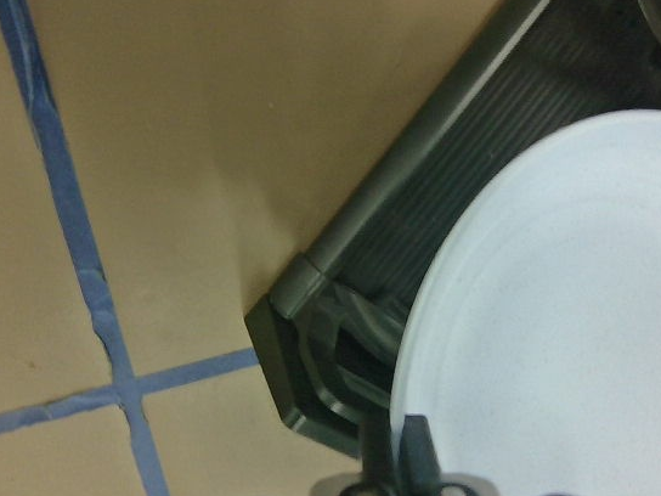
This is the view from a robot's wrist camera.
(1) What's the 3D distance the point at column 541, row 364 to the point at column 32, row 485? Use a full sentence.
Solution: The 3D distance between the point at column 541, row 364 and the point at column 32, row 485 comes to 21.6 cm.
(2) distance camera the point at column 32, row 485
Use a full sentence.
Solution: The scene depth at the point at column 32, row 485 is 24.5 cm.
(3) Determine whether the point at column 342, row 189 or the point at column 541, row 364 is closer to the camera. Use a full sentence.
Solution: For the point at column 342, row 189 versus the point at column 541, row 364, closer to the camera is the point at column 541, row 364.
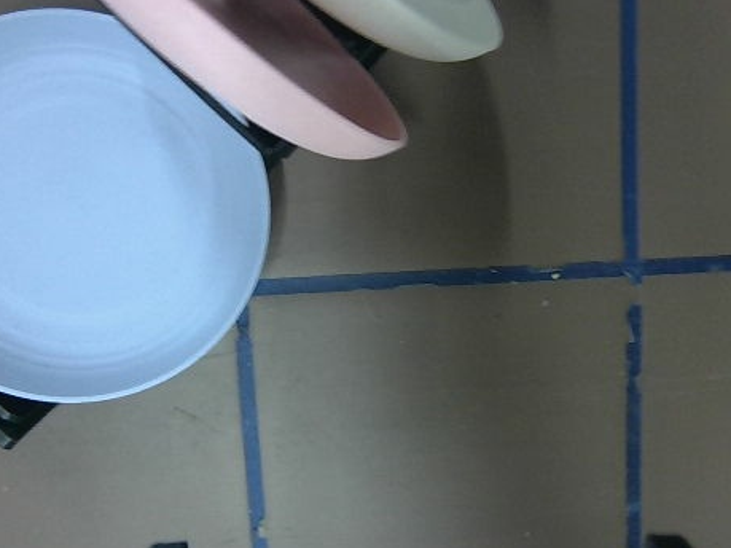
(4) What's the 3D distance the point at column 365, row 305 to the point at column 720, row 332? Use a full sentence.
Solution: The 3D distance between the point at column 365, row 305 and the point at column 720, row 332 comes to 22.3 cm.
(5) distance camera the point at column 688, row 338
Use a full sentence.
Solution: The scene depth at the point at column 688, row 338 is 46.2 cm.
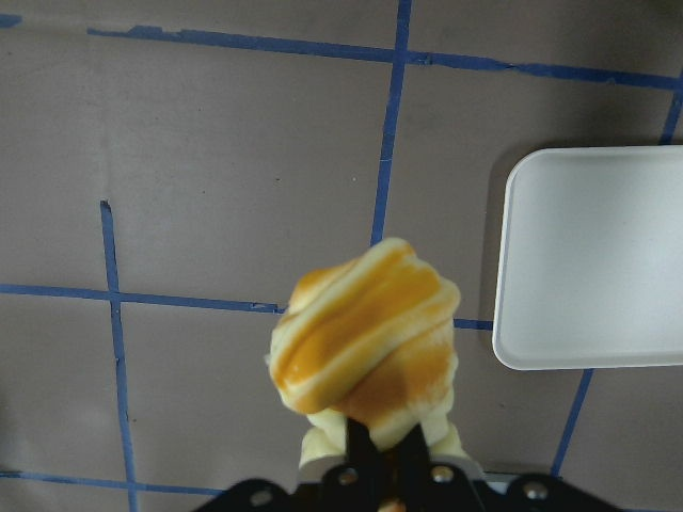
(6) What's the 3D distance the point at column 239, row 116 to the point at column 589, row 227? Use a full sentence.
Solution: The 3D distance between the point at column 239, row 116 and the point at column 589, row 227 comes to 32.4 cm.
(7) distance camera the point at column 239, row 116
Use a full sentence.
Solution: The scene depth at the point at column 239, row 116 is 41.4 cm.
